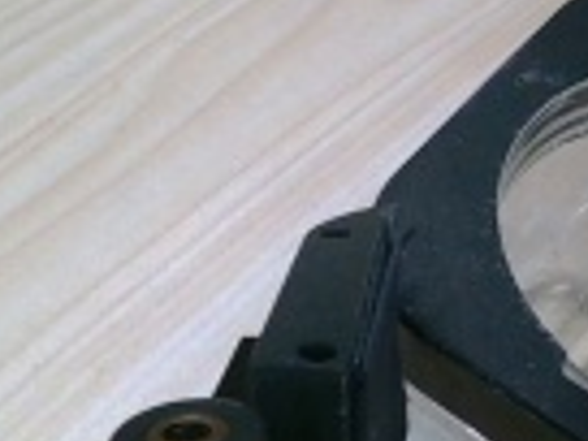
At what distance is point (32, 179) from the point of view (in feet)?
0.749

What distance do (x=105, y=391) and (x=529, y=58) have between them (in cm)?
11.3

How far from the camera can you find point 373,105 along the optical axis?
23.7 centimetres

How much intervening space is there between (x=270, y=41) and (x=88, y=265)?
0.254ft

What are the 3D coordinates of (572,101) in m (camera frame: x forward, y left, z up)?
(0.126, -0.038, 0.017)

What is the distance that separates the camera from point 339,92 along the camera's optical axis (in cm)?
24.0

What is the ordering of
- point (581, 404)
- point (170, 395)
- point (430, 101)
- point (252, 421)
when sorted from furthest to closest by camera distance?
point (430, 101) > point (170, 395) > point (581, 404) > point (252, 421)

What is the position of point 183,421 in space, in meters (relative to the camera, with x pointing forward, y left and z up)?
(0.076, 0.008, -0.016)

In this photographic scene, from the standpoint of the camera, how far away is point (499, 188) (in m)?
0.105

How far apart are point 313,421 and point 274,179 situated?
15.2cm

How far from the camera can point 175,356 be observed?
199 mm

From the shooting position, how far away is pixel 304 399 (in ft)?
0.244

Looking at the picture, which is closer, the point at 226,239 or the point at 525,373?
the point at 525,373

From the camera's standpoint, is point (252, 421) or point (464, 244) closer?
point (252, 421)

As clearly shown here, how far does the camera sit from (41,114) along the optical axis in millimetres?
239

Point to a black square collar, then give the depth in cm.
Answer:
(477, 205), 10.1 cm

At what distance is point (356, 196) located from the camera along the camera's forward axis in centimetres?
22.1

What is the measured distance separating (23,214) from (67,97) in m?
0.035
